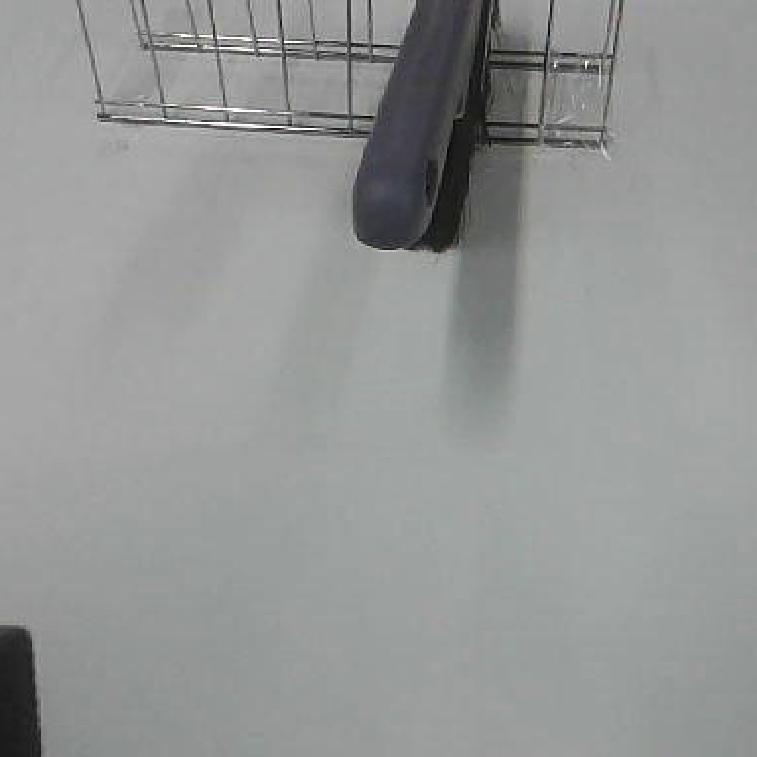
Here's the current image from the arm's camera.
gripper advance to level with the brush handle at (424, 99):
279 mm
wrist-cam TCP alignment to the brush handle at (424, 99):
right by 7 mm; up by 59 mm
